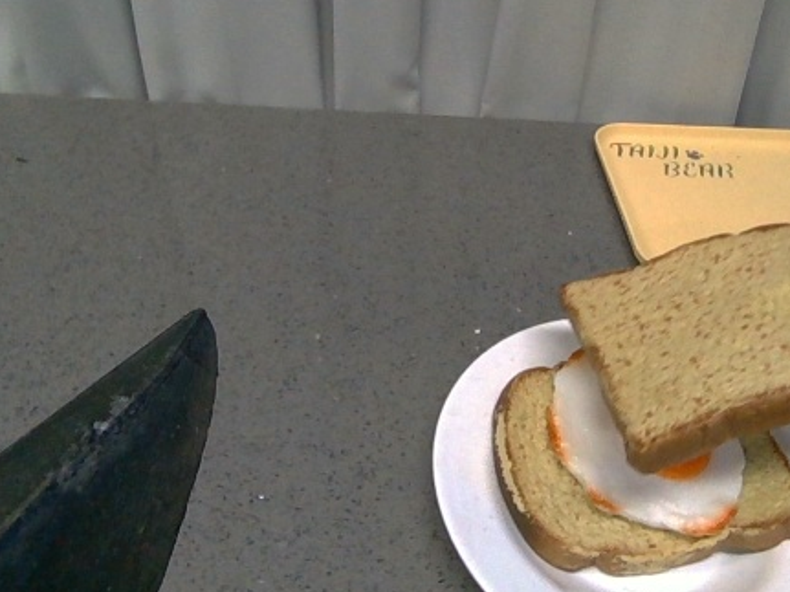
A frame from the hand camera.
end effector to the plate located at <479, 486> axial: 15.6 centimetres
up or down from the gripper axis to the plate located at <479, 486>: down
